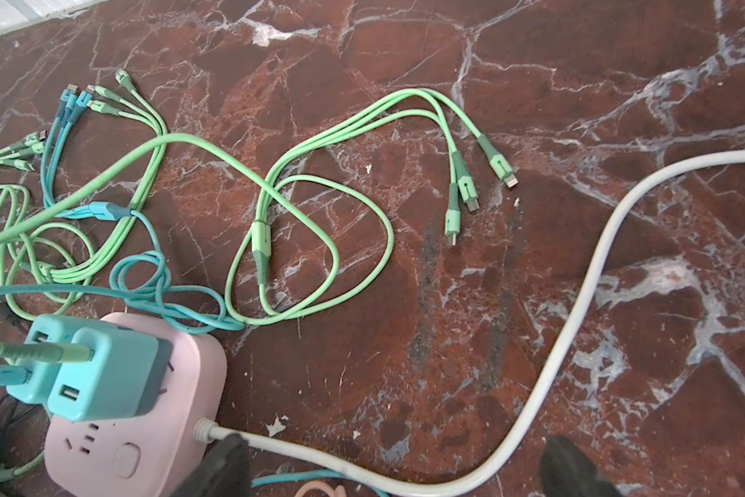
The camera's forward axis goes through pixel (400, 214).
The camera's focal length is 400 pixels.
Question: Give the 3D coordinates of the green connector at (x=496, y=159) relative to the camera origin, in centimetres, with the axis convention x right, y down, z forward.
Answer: (6.7, -3.8, 25.3)

